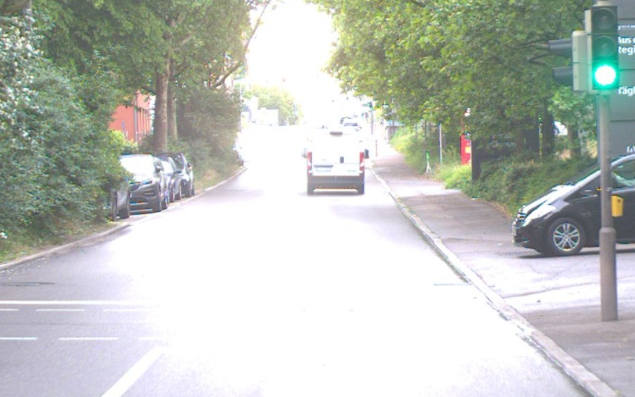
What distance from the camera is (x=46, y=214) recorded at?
124 ft

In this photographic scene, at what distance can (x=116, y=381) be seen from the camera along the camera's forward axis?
17.0 meters

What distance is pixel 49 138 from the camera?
37.7 meters

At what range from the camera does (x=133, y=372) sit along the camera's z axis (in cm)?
1763

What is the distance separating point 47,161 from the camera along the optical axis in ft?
123

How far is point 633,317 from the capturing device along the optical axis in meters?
23.2

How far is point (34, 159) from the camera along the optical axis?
122ft

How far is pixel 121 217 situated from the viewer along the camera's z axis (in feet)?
173

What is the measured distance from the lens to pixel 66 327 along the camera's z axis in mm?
22502
